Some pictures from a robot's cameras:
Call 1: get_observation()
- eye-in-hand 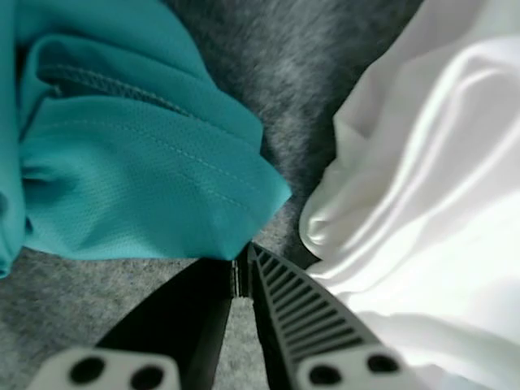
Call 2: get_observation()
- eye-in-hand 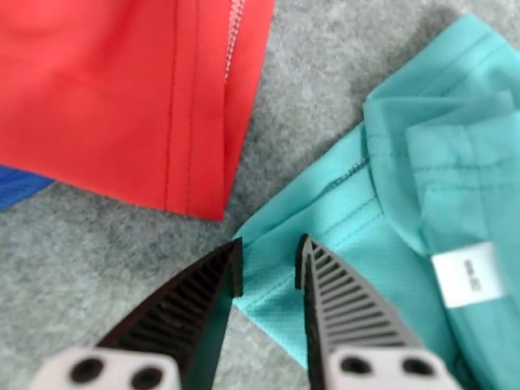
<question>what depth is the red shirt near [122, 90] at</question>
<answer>4.7 inches</answer>
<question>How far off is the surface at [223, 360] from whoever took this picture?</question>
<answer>5.1 inches</answer>
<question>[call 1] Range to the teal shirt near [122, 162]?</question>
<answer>4.4 inches</answer>
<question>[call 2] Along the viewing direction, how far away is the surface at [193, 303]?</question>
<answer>3.8 inches</answer>
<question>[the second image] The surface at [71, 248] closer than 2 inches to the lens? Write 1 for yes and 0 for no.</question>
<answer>0</answer>
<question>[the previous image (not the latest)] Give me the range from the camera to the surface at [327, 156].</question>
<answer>5.0 inches</answer>
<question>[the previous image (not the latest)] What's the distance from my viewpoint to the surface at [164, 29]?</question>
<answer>4.2 inches</answer>
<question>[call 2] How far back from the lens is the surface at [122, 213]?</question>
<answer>4.9 inches</answer>
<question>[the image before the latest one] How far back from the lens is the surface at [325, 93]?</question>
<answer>4.7 inches</answer>
